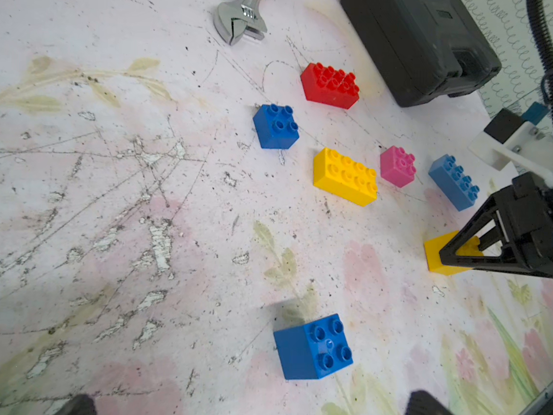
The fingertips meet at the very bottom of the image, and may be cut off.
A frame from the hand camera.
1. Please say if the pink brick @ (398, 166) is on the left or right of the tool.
Right
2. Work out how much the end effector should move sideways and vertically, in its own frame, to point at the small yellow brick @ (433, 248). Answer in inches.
7.9 inches to the right, then 3.6 inches down
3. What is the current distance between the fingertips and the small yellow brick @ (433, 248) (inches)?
13.0 inches
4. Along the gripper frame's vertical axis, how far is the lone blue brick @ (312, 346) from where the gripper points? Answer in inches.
2.6 inches down
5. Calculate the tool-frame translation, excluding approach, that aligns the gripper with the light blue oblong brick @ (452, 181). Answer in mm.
254 millimeters to the right, then 49 millimeters down
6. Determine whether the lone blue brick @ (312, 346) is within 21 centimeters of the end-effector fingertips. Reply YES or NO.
YES
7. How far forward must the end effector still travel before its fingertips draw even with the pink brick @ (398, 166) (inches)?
11.2 inches
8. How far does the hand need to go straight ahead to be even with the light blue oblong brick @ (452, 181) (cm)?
32.7 centimeters
